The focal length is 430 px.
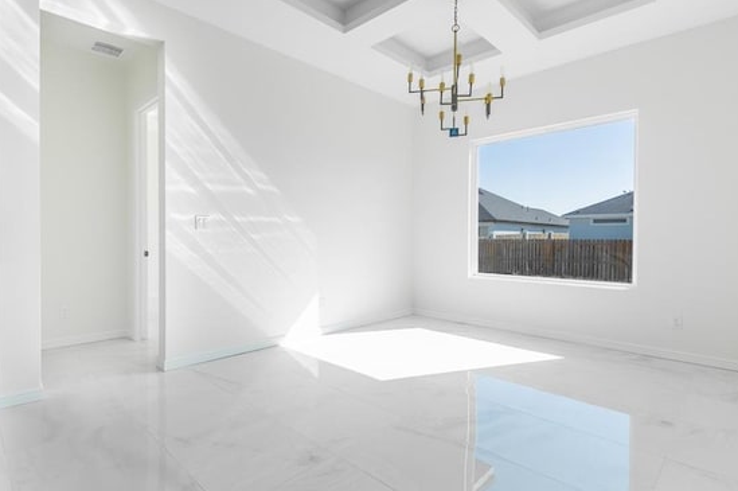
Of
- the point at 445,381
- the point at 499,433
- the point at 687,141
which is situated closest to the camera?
the point at 499,433

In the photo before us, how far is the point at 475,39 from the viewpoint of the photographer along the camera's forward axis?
14.3 ft

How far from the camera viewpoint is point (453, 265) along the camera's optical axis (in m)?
5.53

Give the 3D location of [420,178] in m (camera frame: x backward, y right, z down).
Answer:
(-5.86, 0.68, -0.90)

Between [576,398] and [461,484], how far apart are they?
4.71ft

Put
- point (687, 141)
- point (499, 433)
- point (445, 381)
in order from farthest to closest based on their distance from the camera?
point (687, 141) → point (445, 381) → point (499, 433)

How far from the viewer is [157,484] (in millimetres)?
1857

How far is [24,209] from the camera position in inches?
106

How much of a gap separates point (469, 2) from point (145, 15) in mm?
2502

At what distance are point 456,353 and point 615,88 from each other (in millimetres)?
2938

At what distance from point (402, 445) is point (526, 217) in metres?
3.63

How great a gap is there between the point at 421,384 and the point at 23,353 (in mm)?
2663

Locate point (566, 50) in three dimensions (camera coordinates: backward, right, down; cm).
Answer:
(-423, 189, -187)

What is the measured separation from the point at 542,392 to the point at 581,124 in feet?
9.38

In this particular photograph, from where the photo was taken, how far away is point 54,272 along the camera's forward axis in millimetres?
3946

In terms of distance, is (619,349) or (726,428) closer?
(726,428)

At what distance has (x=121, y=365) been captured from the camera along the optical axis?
3.49 meters

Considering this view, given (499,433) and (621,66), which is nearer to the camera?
(499,433)

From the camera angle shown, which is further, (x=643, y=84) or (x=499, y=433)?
(x=643, y=84)

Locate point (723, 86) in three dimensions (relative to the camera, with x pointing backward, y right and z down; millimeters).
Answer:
(-3703, 2917, -1308)

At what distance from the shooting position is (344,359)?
150 inches

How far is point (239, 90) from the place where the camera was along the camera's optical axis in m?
3.85

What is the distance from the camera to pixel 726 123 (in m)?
3.70
